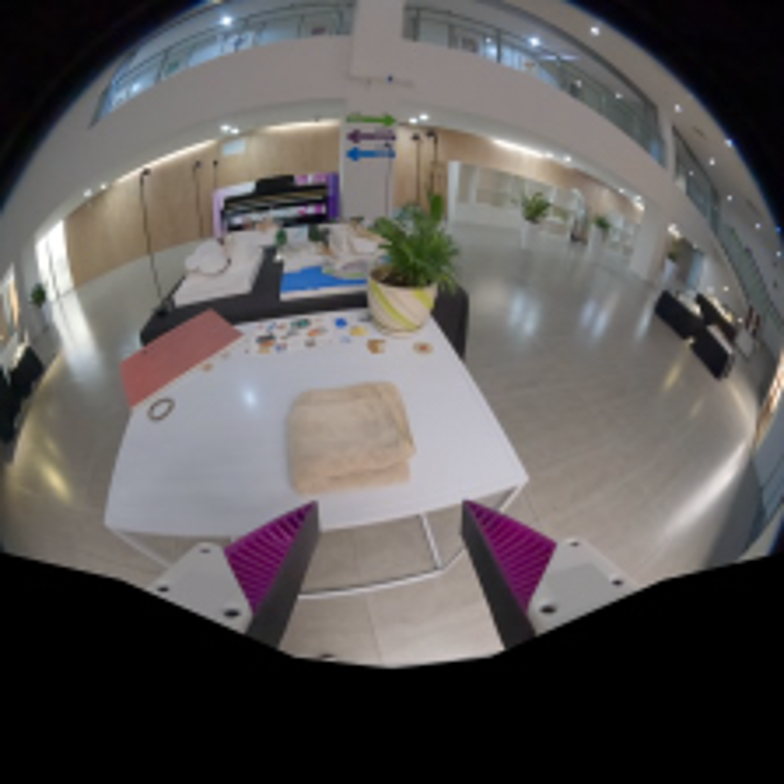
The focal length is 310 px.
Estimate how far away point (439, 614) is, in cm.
91.6
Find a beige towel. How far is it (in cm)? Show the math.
Position in the image: (351, 435)
Endpoints: (287, 444), (406, 432)
Size in the image = √((406 - 287)² + (444 - 432)²) = 120 px
True size ≈ 20.5 cm
Distance = focal length · true size / size in the image = 310 · 20.5 / 120 = 53.0 cm
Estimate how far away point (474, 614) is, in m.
0.911
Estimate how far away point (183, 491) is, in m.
0.420
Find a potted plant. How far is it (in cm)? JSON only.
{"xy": [400, 292], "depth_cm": 66.6}
